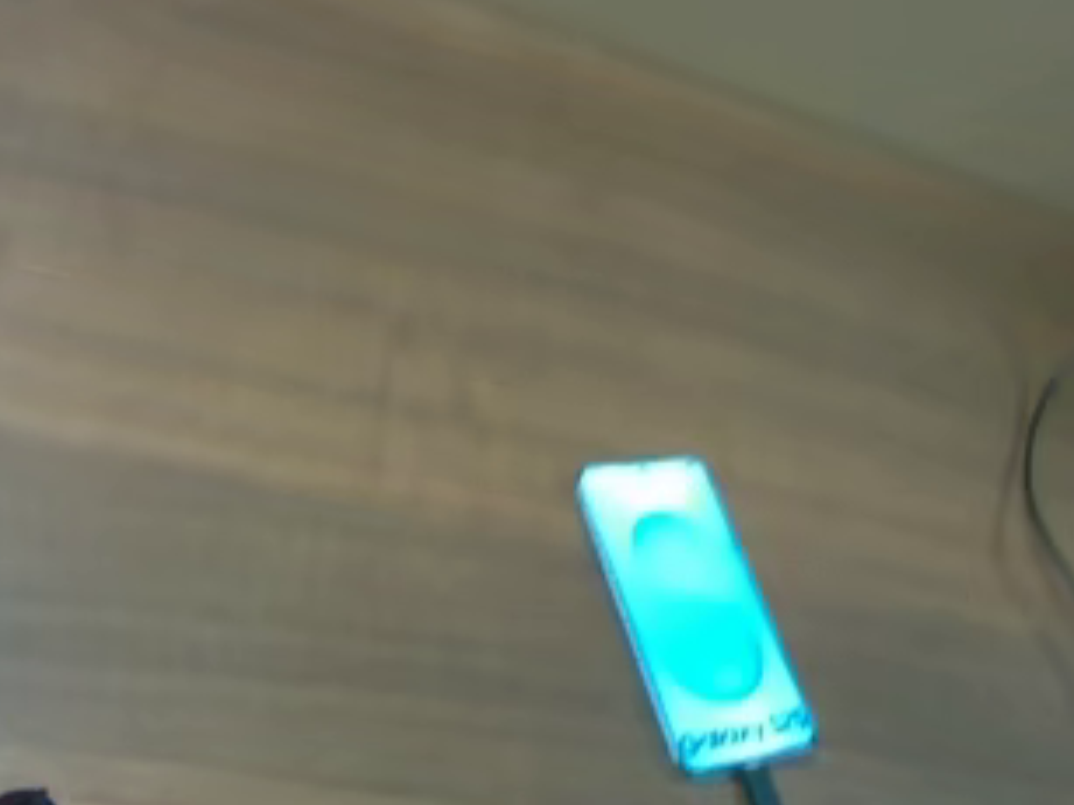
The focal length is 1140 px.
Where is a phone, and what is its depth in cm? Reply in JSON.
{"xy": [736, 712], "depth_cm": 47.2}
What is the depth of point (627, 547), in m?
0.500
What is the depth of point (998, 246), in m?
0.802
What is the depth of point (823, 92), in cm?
77.8
